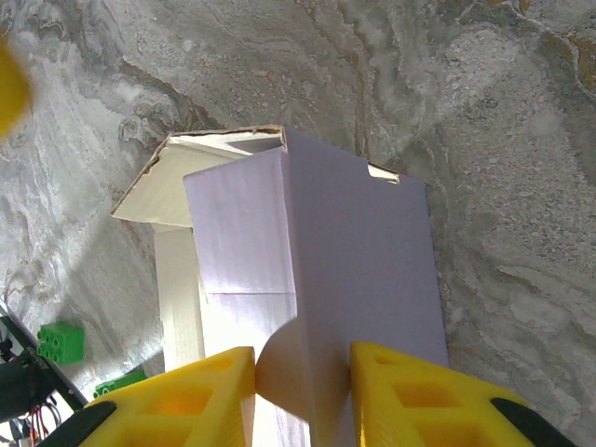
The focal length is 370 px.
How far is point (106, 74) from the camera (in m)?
0.354
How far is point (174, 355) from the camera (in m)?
0.305
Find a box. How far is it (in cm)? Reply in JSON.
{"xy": [313, 263], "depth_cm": 9.0}
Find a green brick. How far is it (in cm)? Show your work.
Location: (60, 339)
Opposite edges: (40, 343), (83, 343)
Size in the image = 83 - 40 = 43 px
Physical size: about 4.6 cm
Depth = focal length * physical size / size in the image = 370 * 4.6 / 43 = 39.6 cm
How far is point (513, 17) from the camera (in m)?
0.182
